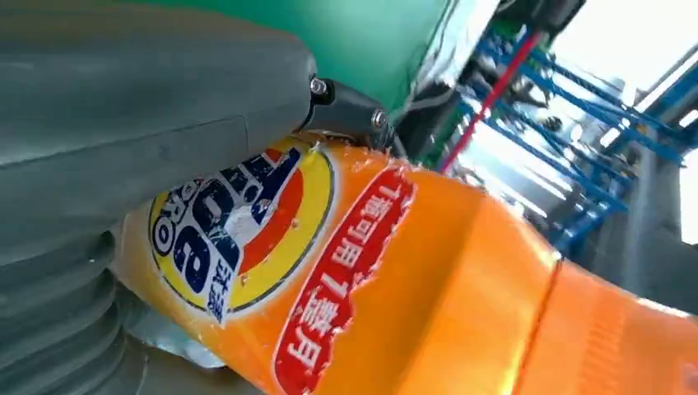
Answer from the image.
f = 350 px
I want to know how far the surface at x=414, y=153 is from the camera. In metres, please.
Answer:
1.142 metres.
